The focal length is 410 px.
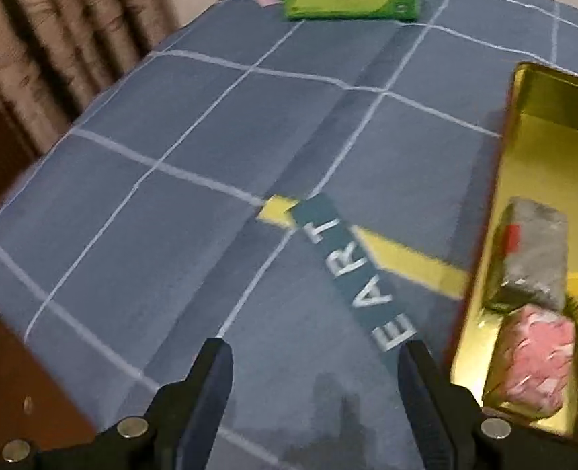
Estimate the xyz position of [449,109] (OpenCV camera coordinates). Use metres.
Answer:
(0.118, -0.094, 0.280)

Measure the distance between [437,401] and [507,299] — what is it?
12.2 centimetres

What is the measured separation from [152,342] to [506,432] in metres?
0.190

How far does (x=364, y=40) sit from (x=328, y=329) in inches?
10.63

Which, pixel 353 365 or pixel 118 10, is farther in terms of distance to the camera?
pixel 118 10

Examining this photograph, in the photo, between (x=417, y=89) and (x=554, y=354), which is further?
(x=417, y=89)

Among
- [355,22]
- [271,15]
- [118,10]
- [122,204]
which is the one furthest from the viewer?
[118,10]

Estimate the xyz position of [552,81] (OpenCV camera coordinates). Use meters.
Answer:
(0.184, -0.109, 0.234)

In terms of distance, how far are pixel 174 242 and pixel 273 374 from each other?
10.5 centimetres

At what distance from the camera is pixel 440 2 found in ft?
1.239

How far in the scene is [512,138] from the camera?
25.4cm

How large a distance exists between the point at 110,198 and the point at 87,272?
6.1 cm

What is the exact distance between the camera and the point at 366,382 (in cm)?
18.7

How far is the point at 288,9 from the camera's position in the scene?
0.373 metres

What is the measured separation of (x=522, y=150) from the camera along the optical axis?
0.248 m

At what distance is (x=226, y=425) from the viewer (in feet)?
0.601

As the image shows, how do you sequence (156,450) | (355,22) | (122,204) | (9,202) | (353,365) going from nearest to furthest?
(156,450)
(353,365)
(122,204)
(9,202)
(355,22)

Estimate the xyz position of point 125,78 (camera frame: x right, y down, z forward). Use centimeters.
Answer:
(-16.6, -15.7, 37.3)

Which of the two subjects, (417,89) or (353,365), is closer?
(353,365)

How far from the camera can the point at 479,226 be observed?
0.226m

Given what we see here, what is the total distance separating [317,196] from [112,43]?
696 mm

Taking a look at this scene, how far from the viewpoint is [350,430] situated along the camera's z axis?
175mm

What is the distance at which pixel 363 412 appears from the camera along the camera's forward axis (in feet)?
0.588
